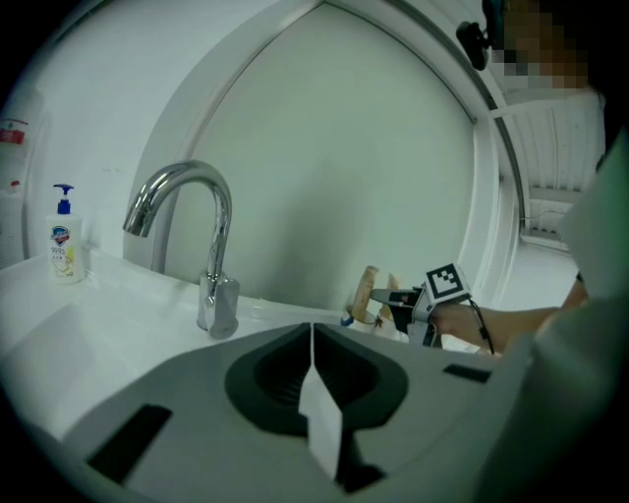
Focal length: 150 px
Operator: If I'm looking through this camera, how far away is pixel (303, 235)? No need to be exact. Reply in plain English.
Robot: Close to 46 cm.
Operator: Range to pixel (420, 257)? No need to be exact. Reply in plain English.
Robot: The depth is 65 cm.
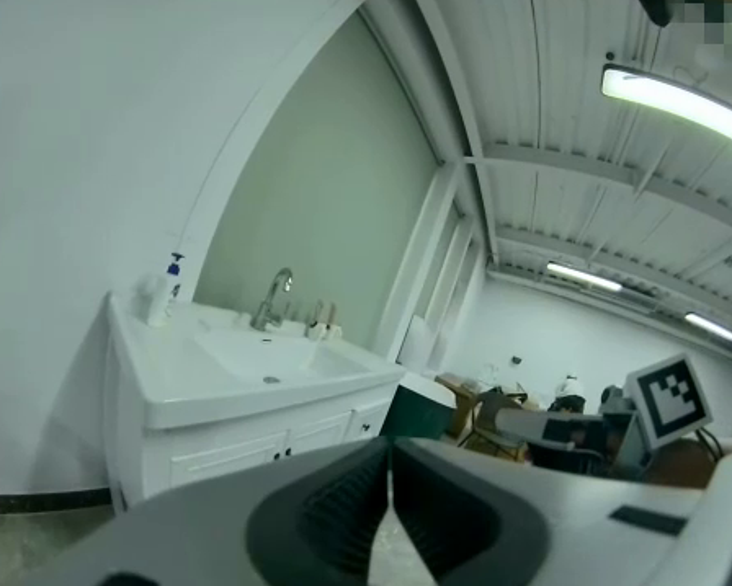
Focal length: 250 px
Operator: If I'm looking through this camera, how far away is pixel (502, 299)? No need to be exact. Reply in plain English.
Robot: Close to 431 cm.
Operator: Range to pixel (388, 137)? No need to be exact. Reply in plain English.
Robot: The depth is 153 cm.
